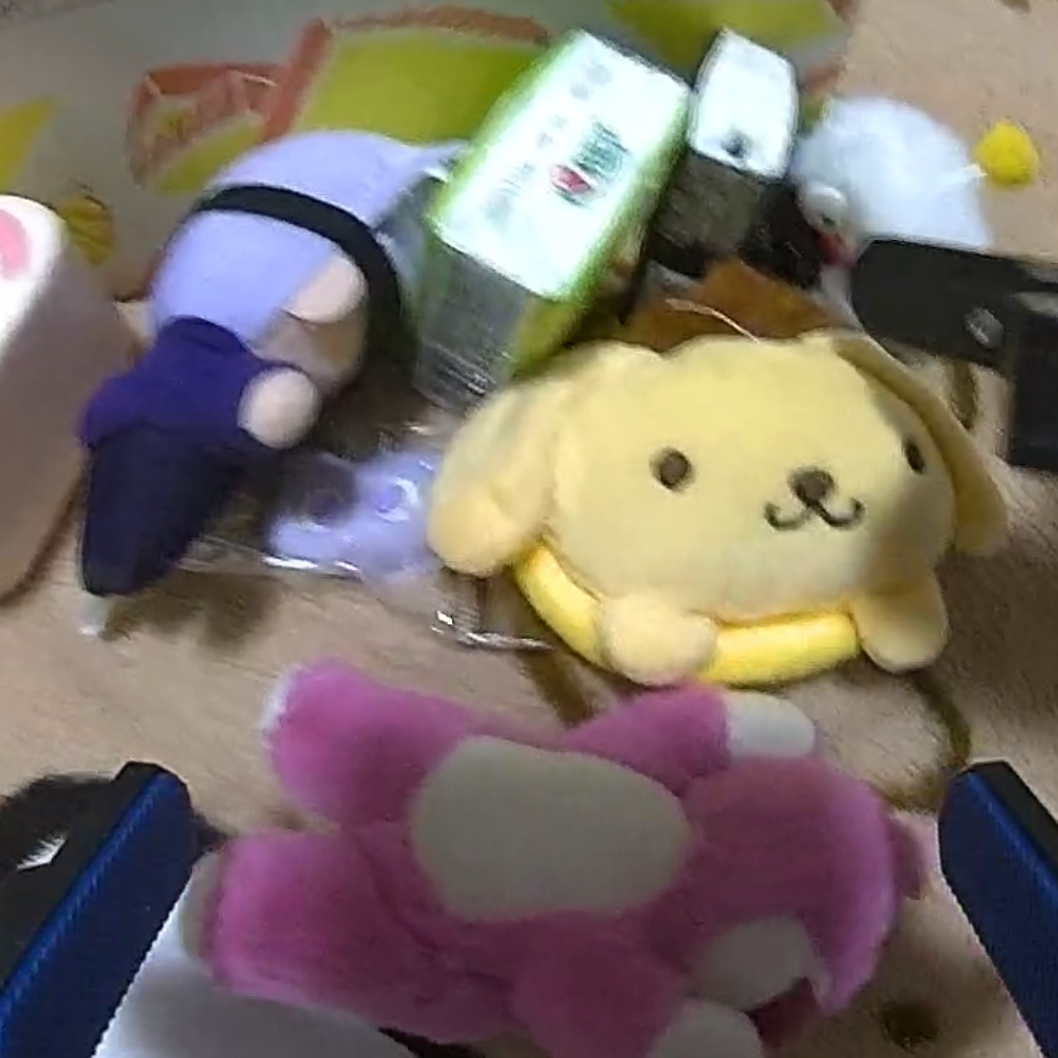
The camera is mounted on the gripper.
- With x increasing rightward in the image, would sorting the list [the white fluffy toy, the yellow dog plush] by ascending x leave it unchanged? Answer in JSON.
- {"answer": "no"}
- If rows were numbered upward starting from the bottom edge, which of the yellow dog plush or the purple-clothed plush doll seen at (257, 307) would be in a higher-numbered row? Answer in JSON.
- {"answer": "the purple-clothed plush doll"}
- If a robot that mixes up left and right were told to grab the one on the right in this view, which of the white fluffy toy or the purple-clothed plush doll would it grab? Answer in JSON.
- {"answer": "the purple-clothed plush doll"}
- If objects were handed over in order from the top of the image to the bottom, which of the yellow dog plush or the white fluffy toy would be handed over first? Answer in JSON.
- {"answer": "the white fluffy toy"}
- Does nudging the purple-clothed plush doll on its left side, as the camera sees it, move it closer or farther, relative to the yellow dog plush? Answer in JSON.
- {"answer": "closer"}
